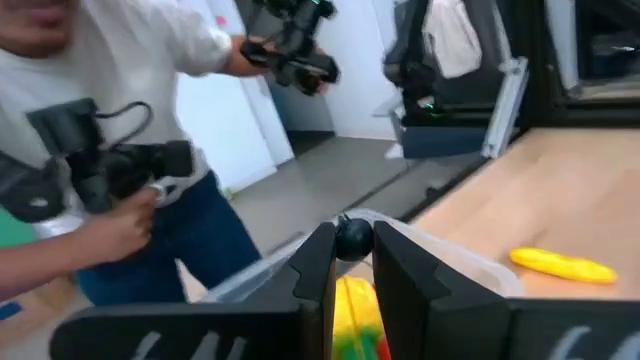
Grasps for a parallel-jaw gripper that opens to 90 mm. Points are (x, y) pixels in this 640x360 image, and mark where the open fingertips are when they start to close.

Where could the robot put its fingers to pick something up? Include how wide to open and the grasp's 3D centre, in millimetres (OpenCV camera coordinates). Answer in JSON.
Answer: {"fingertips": [[553, 291], [560, 250]], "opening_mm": 48, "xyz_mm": [178, 69, 249]}

